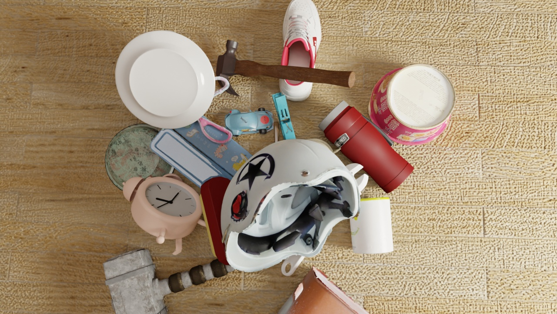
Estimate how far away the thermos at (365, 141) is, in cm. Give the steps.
Opposite edges: (330, 112), (404, 181)
Actual size parallel to the image plane ≈ 21.0 cm
Apparent size = sqrt((404 - 330)^2 + (181 - 112)^2) = 101 px
Focal length ≈ 400 px
Distance = focal length * actual size / apparent size = 400 * 21.0 / 101 = 83.2 cm
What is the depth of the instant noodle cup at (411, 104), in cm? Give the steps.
Opposite edges: (368, 103), (454, 103)
Actual size parallel to the image plane ≈ 18.1 cm
Apparent size = 454 - 368 = 86 px
Distance = focal length * actual size / apparent size = 400 * 18.1 / 86 = 84.2 cm
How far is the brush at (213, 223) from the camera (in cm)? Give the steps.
Opposite edges: (221, 176), (219, 261)
Actual size parallel to the image plane ≈ 16.6 cm
Apparent size = sqrt((221 - 219)^2 + (261 - 176)^2) = 85 px
Distance = focal length * actual size / apparent size = 400 * 16.6 / 85 = 78.1 cm
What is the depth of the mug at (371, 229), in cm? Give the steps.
Opposite edges: (371, 198), (371, 254)
Actual size parallel to the image plane ≈ 11.2 cm
Apparent size = 254 - 198 = 56 px
Distance = focal length * actual size / apparent size = 400 * 11.2 / 56 = 80.0 cm
